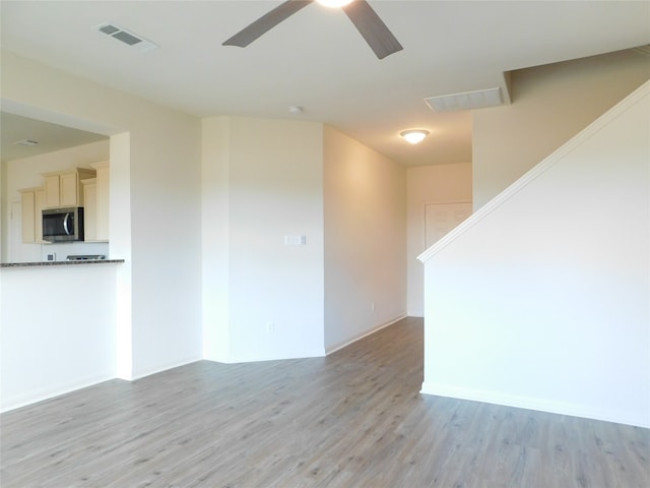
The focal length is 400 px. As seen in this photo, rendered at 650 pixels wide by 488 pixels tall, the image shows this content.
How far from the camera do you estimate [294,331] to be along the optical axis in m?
4.63

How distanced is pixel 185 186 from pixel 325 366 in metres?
2.47

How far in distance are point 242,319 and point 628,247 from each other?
3.56 metres

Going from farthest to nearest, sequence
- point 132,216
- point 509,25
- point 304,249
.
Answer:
1. point 304,249
2. point 132,216
3. point 509,25

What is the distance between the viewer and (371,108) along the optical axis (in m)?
4.25

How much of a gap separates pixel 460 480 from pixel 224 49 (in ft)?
10.4

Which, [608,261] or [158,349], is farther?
[158,349]

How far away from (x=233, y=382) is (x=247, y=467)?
148 cm

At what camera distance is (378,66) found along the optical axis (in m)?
3.27

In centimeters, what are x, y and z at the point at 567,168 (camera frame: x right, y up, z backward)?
(182, 57, -302)

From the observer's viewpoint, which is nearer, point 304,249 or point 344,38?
point 344,38

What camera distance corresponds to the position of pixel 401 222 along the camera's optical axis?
730 cm

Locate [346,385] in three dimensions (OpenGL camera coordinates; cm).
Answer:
(20, -130, -368)

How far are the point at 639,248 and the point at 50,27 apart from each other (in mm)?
4276

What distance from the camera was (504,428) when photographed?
279cm

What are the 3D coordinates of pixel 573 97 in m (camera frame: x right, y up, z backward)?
(2.44, 1.44, -3.96)

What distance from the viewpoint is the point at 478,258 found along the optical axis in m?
3.33

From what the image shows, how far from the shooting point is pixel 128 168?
3.85m

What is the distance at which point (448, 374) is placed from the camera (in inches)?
135

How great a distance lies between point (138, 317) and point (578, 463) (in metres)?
3.69

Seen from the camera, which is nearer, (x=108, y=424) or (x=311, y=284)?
(x=108, y=424)

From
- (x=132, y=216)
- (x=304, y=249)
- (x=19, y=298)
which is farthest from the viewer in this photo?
(x=304, y=249)

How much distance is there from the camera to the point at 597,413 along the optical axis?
2920 mm
